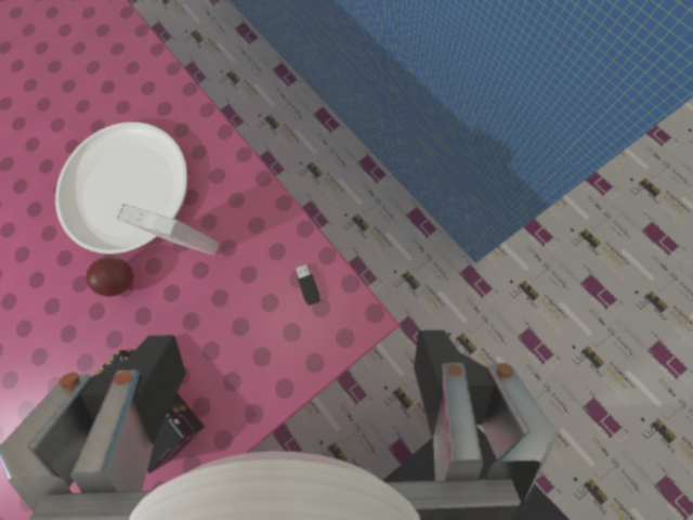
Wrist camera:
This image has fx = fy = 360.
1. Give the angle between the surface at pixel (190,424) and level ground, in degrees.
90°
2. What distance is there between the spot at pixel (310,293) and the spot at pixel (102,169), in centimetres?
30.0 cm
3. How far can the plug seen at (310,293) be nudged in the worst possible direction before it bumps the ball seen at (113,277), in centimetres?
17.8 cm
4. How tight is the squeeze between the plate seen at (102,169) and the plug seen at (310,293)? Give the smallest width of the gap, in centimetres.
14.9 cm
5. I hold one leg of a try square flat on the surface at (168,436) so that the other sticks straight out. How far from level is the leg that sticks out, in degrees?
90°
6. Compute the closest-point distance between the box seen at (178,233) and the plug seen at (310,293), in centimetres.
9.4 cm
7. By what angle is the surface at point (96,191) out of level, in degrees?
0°
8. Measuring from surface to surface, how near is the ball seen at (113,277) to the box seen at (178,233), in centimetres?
4.5 cm
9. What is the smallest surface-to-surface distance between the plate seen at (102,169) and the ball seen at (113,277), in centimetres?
0.7 cm
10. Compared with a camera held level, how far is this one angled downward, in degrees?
77°
